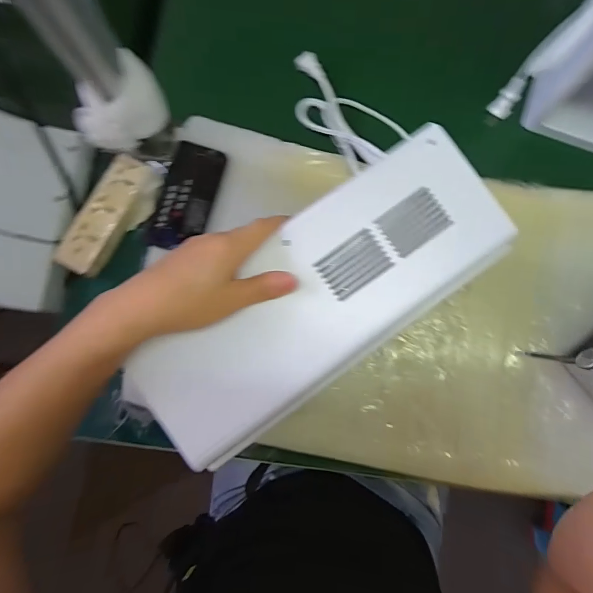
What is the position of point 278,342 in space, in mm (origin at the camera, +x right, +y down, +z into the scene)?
(-15, 40, 324)

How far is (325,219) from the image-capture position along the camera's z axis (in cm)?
33.0

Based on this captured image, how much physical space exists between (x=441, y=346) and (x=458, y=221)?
9.04 inches

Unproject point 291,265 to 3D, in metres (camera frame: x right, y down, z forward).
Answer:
(-0.004, -0.026, 0.323)

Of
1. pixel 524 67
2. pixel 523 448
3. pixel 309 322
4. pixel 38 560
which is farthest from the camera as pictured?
pixel 38 560

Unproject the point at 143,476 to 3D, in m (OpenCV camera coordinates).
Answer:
(-0.285, 0.337, 0.709)

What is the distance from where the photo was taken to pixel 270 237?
1.055 ft

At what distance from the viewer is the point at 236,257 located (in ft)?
1.00

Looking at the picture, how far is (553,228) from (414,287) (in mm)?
346

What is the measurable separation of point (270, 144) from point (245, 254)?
306mm

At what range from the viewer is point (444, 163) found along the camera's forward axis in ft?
1.10

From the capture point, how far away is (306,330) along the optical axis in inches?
12.74

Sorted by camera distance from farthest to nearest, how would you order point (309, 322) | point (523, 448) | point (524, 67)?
point (523, 448) > point (524, 67) > point (309, 322)

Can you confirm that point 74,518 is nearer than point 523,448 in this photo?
No

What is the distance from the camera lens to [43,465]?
321mm

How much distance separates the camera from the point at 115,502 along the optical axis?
26.42 inches

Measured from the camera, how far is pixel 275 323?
0.32 metres

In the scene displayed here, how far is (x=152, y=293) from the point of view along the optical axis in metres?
0.27

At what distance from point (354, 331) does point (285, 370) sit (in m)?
0.07

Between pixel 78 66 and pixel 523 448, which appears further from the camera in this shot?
pixel 523 448

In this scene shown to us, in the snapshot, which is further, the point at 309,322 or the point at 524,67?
the point at 524,67

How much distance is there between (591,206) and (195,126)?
0.58 metres

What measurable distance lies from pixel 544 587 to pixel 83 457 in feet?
2.17
